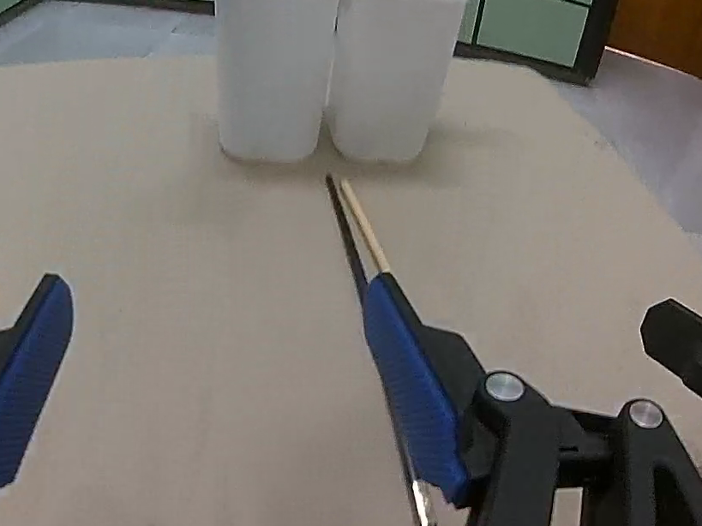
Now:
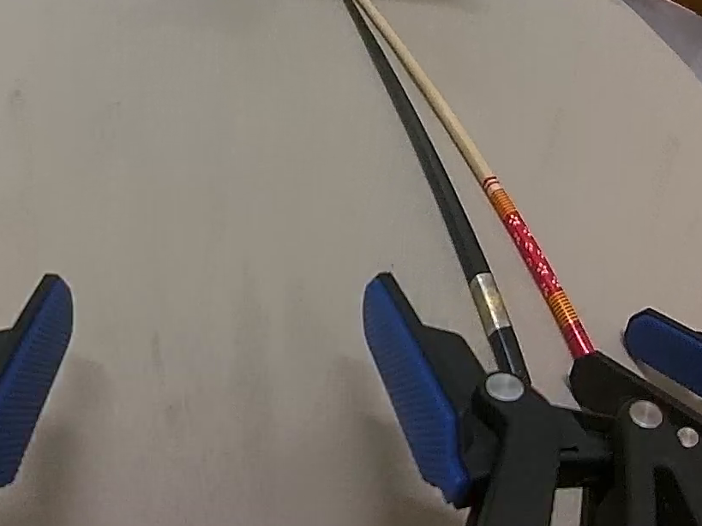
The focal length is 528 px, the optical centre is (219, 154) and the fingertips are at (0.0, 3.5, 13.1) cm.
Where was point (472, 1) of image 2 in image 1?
[458, 170]
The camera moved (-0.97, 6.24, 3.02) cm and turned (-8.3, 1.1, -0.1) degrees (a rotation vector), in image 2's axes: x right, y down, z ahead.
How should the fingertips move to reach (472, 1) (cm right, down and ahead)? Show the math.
Same point in image 1: (458, 170)
Lens distortion: too large to triangulate
Estimated depth ≈ 29.6 cm
Right of the camera ≈ 16.0 cm
Down from the camera ≈ -9.7 cm
Offset = (right, down, depth) − fingertips = (16.0, -9.7, 29.6) − (0.0, 3.5, 13.1) = (16.0, -13.2, 16.5) cm
Would the fingertips close on that exact spot? no
